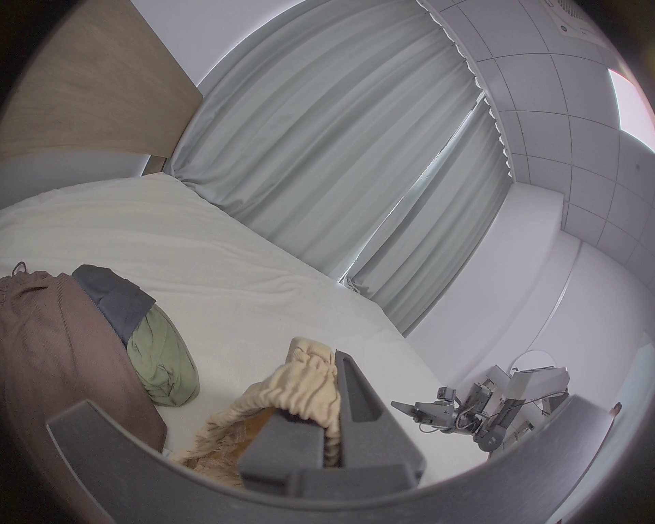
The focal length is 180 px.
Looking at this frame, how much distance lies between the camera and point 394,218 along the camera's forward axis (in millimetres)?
1324

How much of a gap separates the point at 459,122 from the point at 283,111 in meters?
1.523

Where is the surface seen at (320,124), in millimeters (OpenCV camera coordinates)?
(-40, -819, 888)

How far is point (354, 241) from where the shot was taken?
131.9 cm

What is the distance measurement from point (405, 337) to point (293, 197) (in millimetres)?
2103

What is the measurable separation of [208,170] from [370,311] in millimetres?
1419

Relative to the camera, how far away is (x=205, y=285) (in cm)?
38.7

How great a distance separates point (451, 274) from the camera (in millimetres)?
1804

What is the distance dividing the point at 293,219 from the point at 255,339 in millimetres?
876

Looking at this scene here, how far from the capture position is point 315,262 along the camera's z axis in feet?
4.279

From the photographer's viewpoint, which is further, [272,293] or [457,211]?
[457,211]

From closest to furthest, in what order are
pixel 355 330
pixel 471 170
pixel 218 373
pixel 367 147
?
1. pixel 218 373
2. pixel 355 330
3. pixel 367 147
4. pixel 471 170

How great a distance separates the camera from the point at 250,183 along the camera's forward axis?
35.95 inches

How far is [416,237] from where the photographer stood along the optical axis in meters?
1.430

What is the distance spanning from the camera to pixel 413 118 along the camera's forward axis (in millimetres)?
1001

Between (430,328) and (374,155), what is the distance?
6.582ft

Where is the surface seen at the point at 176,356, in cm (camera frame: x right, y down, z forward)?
(-21.9, 13.7, 18.9)

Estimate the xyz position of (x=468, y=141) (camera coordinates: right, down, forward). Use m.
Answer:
(1.314, -1.127, 1.166)

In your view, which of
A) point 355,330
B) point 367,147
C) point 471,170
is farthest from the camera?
point 471,170

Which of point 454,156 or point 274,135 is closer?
point 274,135

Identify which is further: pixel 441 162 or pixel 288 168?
pixel 441 162

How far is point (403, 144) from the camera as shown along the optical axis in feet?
3.532

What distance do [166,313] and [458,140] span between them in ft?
7.093
